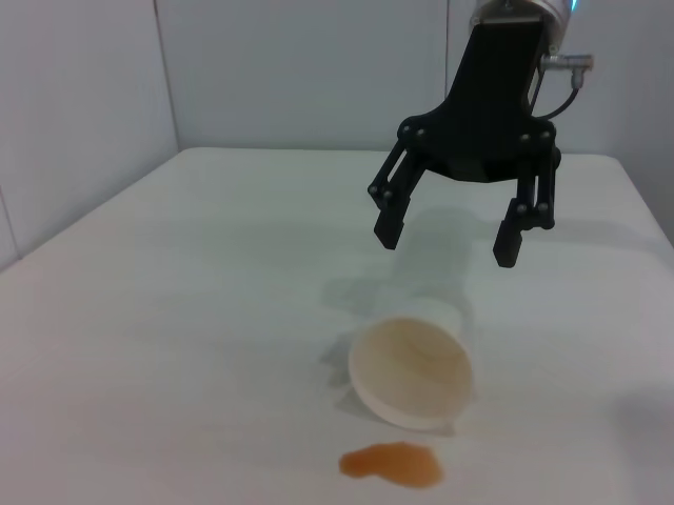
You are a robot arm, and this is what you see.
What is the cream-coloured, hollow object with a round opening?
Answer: A cup or bowl
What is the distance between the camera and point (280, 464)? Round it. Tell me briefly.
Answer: Maybe 14 in.
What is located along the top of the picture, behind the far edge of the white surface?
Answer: A pale grey panelled wall
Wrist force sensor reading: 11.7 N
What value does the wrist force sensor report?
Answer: The wrist force sensor reports 11.7 N.
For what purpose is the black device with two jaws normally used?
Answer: Grasping and holding objects
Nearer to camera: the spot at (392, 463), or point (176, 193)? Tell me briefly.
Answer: The nearer one is the spot at (392, 463).
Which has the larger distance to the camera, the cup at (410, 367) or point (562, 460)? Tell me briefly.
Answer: Probably the cup at (410, 367).
